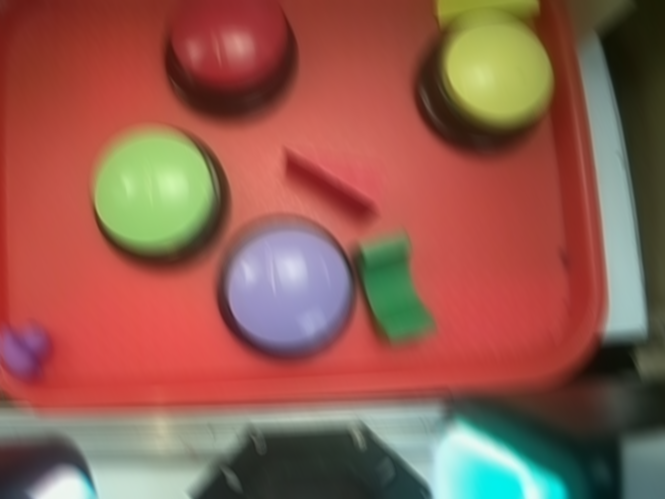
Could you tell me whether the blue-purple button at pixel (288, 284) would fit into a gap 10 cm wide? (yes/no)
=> yes
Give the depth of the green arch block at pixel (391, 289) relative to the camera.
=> roughly 28.5 cm
